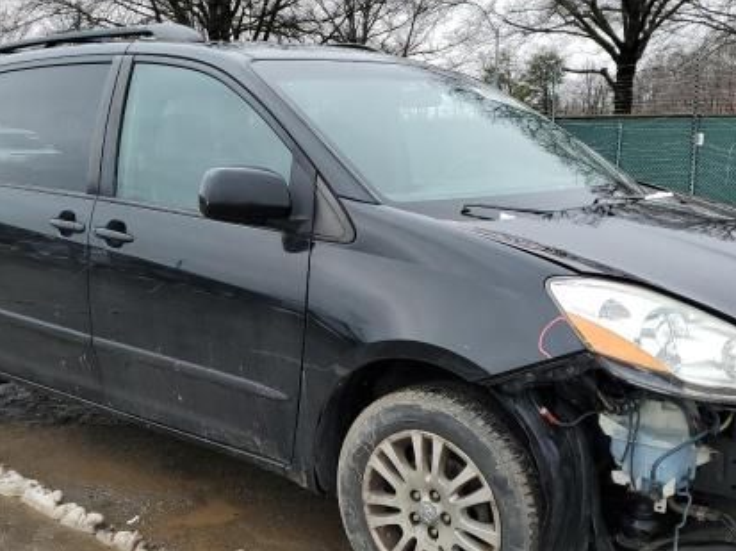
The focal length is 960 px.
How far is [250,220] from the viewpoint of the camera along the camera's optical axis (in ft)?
10.1

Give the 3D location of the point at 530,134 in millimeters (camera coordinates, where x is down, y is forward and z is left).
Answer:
(-568, 3940, -656)

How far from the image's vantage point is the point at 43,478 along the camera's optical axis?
13.2 feet

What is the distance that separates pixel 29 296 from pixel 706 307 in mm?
2744

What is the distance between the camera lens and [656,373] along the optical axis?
2.39m

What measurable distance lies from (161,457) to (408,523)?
5.89 feet

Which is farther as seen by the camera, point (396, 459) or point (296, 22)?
point (296, 22)

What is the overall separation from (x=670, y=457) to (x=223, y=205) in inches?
59.2

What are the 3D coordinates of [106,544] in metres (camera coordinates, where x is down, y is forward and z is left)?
(0.98, 3.40, 0.95)

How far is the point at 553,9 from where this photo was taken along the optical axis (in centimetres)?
2955

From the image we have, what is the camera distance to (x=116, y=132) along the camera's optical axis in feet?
12.3

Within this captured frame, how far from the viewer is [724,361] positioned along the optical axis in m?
2.43

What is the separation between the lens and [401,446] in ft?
9.23

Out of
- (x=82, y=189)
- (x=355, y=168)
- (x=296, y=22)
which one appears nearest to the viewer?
(x=355, y=168)

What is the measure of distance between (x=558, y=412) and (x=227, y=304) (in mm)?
1197

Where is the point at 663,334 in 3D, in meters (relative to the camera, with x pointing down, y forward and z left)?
(0.15, 2.45, -0.75)

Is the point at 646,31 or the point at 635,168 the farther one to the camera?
the point at 646,31

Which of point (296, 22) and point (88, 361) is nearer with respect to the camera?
point (88, 361)

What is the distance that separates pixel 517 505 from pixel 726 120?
1699cm

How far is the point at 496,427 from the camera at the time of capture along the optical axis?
8.59 feet

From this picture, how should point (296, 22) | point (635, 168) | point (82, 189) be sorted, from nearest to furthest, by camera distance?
point (82, 189), point (635, 168), point (296, 22)

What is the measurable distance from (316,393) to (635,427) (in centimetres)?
100

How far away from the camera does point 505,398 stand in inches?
103
